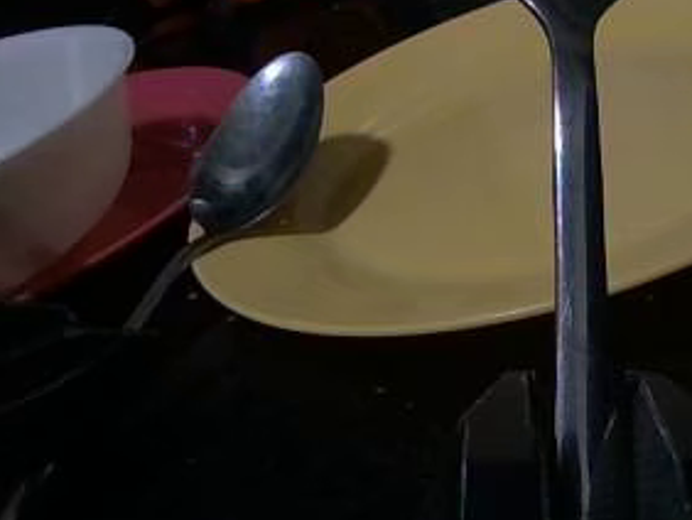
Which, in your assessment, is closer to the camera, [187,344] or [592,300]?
[592,300]

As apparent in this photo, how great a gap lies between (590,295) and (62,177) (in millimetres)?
223

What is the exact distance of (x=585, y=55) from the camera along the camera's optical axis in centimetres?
13.2

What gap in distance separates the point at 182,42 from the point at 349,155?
0.27 m

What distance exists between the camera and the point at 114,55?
35.3cm

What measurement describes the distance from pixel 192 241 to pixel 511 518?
0.701 ft

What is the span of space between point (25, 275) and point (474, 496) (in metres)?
0.25

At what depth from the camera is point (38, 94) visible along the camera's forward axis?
389 mm

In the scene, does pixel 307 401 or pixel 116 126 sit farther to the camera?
pixel 116 126

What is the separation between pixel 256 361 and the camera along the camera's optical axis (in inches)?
10.03

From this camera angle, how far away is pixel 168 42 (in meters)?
0.58

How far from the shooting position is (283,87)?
0.974 ft

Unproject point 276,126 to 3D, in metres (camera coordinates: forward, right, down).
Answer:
(0.290, -0.019, -0.039)

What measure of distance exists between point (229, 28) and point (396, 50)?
208 mm

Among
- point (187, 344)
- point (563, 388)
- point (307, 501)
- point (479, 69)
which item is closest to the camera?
point (563, 388)

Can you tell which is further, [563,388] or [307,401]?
[307,401]

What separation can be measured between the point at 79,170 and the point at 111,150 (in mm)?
17

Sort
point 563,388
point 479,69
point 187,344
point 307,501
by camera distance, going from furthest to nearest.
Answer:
1. point 479,69
2. point 187,344
3. point 307,501
4. point 563,388

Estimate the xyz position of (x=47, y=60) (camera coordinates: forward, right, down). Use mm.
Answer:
(390, -109, -75)

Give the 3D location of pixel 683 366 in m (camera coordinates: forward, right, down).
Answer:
(0.197, 0.069, 0.022)

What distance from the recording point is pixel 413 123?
34.6 cm

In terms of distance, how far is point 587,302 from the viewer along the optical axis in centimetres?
10.8

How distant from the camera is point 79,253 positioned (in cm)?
31.6
